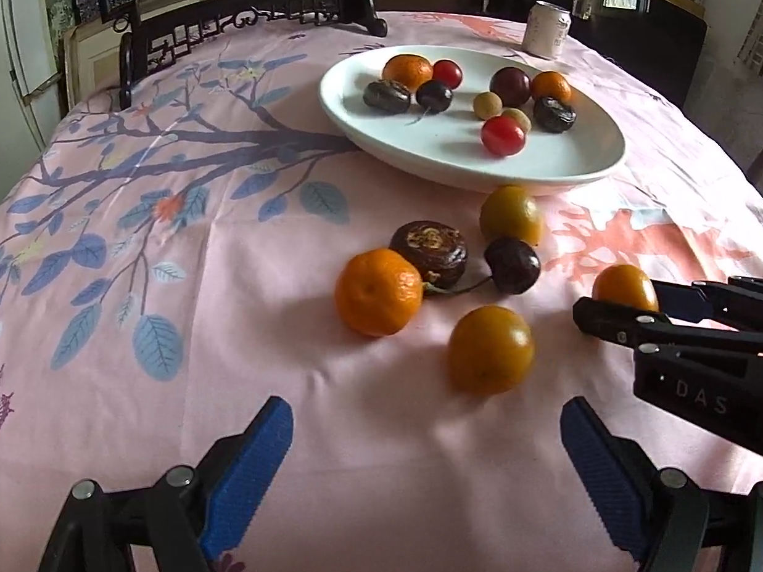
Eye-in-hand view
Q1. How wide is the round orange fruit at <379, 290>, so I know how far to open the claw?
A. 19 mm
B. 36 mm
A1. B. 36 mm

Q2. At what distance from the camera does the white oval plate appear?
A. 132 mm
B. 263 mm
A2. B. 263 mm

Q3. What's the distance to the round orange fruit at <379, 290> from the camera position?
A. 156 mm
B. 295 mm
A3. A. 156 mm

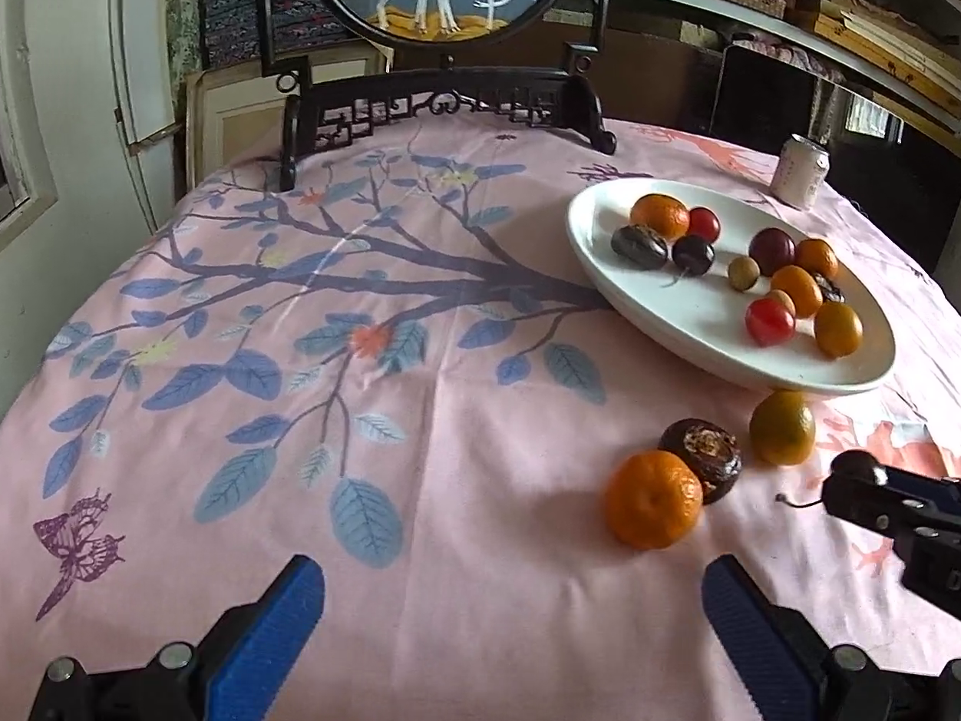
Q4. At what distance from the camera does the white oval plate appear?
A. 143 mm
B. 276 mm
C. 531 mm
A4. B. 276 mm

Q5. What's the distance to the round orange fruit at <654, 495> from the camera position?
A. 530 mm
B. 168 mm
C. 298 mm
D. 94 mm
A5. B. 168 mm

